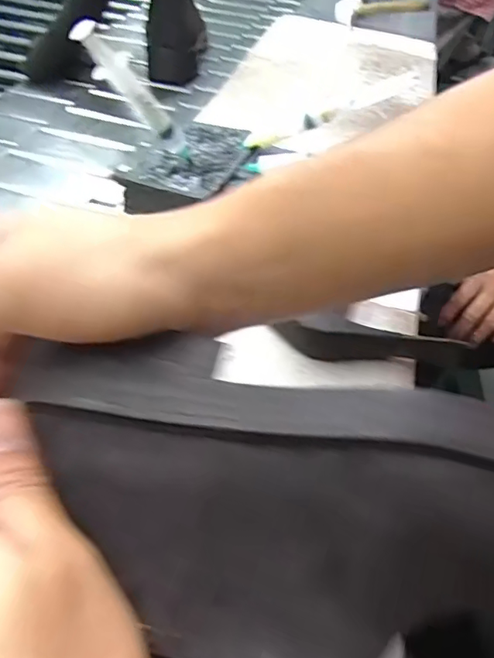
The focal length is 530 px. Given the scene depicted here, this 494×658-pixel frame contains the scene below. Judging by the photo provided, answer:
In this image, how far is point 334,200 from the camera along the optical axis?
210 millimetres

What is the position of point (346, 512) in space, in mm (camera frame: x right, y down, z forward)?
(33, 62, 177)

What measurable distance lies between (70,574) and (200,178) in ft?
1.099

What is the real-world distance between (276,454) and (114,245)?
9.4 cm

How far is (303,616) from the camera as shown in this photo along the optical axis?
172mm

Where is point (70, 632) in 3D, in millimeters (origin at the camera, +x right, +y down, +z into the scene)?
(-47, 80, 139)

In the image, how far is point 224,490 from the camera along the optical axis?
0.598ft

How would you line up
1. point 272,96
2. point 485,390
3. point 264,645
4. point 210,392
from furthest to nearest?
point 485,390
point 272,96
point 210,392
point 264,645

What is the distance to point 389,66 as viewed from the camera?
0.722 m

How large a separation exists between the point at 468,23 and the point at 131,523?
8.860 ft

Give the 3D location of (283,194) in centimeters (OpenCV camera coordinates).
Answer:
(1.4, -5.3, 20.6)

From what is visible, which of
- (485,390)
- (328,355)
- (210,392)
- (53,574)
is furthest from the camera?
(485,390)

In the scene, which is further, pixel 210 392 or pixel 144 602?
pixel 210 392

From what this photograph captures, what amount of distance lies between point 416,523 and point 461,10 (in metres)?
2.474

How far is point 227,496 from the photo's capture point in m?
0.182

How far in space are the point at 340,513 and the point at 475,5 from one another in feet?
8.056

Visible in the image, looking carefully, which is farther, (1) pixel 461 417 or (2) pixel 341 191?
(2) pixel 341 191

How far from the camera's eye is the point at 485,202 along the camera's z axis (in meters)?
0.219

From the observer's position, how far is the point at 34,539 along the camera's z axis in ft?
0.499

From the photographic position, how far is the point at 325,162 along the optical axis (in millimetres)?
214

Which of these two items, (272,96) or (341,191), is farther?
(272,96)

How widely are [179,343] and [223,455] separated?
46 millimetres

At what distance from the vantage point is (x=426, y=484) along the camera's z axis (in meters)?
0.181
